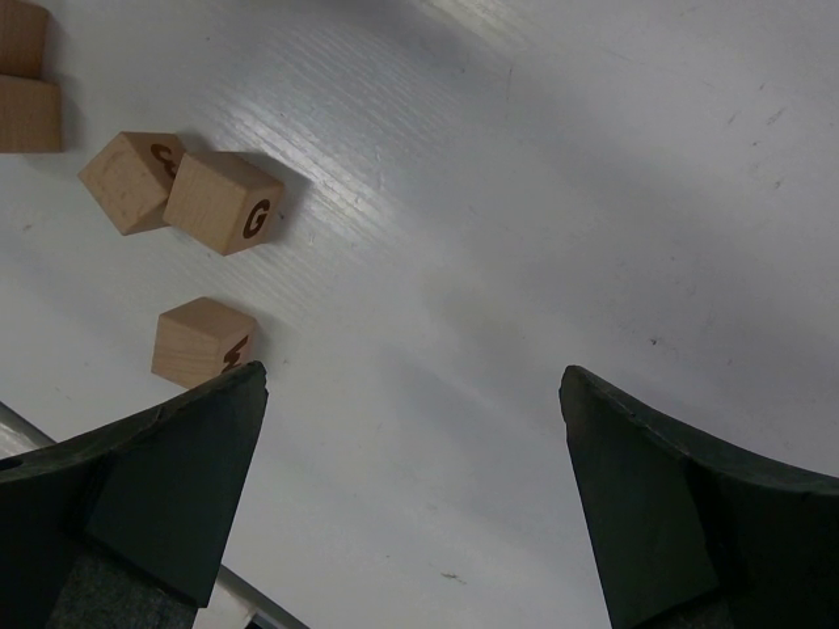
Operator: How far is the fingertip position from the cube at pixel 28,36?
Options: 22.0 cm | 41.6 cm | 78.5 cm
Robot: 22.0 cm
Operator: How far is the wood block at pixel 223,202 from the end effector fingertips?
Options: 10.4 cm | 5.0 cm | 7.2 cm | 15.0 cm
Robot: 10.4 cm
